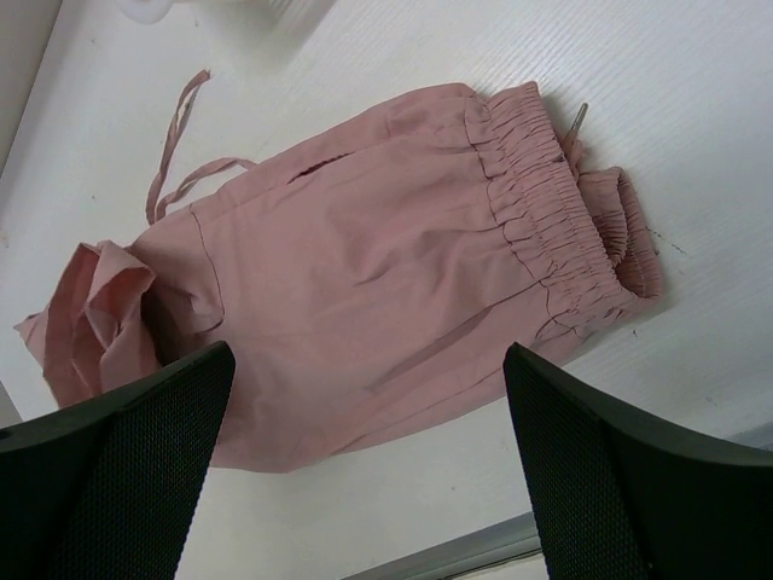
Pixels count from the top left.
Viewing this image upside down (turned, not mirrored), which side of the drawstring located at (175, 134) is the gathered waistband located at (544, 218) on, right or left?
Left
Cutting a taut straight cable from the camera to each object, which object, the gathered waistband located at (544, 218) or the drawstring located at (175, 134), gets the longer cable?
The drawstring
If the gathered waistband located at (544, 218) were removed, would the number of items to the left of the gripper, from the camera's view, go down?
No
If the gripper's shell got scuffed by the drawstring located at (175, 134), which side, left or right in the camera's view, would the scuff least likely be on?
Right
